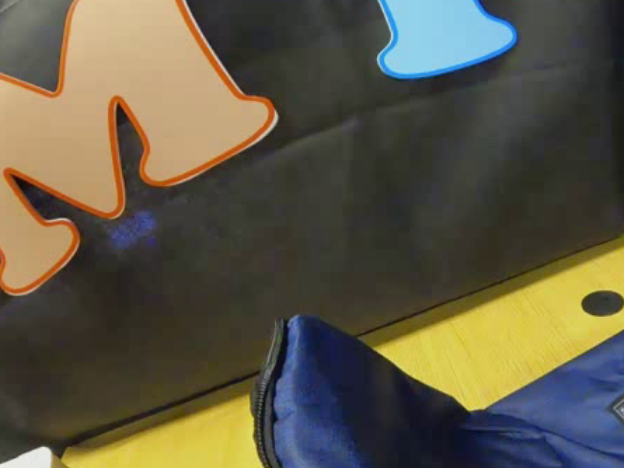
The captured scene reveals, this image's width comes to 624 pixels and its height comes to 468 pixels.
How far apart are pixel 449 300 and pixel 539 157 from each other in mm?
216

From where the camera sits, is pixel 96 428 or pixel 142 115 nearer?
pixel 142 115

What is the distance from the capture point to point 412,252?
0.47 meters

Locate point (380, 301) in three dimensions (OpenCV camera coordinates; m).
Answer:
(0.076, 0.085, 0.486)

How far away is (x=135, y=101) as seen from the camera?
37.1 cm

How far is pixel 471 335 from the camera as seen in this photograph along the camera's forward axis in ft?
1.53

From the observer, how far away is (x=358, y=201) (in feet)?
1.43

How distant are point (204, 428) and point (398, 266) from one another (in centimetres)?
32.3

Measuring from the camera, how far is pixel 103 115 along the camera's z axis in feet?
1.21

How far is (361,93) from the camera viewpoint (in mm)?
396

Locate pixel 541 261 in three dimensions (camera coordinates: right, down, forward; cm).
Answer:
(27.4, 2.8, 48.8)

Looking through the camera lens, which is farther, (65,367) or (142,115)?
(65,367)

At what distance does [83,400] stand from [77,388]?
2.5 centimetres

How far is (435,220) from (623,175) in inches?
9.91

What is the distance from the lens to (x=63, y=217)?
398 millimetres

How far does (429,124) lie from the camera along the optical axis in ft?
1.35

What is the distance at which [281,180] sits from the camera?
1.378 feet

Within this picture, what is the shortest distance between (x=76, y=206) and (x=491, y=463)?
43.8 centimetres

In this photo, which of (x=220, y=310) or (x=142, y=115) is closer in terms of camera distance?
(x=142, y=115)

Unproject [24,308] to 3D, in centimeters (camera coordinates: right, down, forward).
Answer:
(-33.0, 6.8, 42.9)

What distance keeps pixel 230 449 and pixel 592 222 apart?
52.8cm
